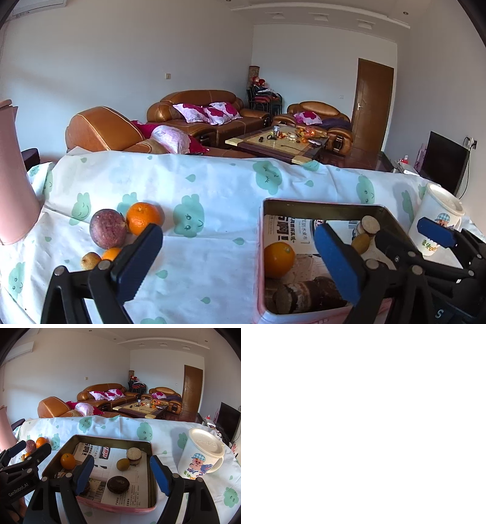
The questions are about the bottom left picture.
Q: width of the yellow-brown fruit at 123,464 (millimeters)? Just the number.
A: 30
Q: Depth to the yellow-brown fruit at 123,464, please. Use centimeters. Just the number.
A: 18.1
